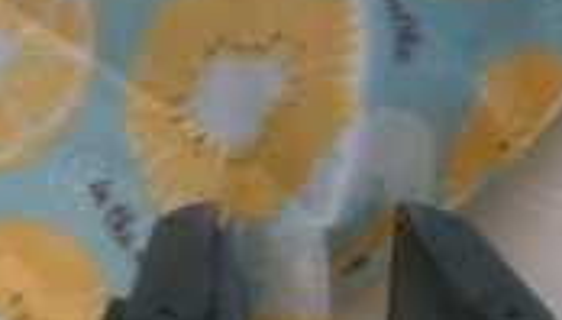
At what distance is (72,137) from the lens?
0.492ft

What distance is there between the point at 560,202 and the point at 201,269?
0.109m

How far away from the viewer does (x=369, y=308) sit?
0.152 meters

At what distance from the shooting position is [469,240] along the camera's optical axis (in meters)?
0.089

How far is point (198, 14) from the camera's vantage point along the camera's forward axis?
0.484ft

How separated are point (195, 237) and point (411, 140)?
0.044 meters

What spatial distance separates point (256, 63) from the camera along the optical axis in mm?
136

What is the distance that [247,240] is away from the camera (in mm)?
108

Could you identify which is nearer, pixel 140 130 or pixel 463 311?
pixel 463 311

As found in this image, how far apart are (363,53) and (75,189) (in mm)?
65

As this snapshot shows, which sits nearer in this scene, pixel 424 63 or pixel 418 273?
pixel 418 273

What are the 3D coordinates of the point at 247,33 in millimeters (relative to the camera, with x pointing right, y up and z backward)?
(-7, 25, -142)

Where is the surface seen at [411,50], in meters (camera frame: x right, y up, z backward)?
(0.024, 0.020, -0.133)

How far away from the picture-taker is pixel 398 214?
0.098 m

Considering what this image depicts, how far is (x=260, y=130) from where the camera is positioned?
12.5 centimetres

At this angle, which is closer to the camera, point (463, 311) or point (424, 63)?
point (463, 311)

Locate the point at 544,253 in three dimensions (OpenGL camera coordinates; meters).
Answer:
(0.058, -0.021, -0.157)

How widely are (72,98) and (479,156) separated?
8.6 centimetres

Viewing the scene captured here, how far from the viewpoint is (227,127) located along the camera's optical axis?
13.1 cm

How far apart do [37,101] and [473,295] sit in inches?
4.47
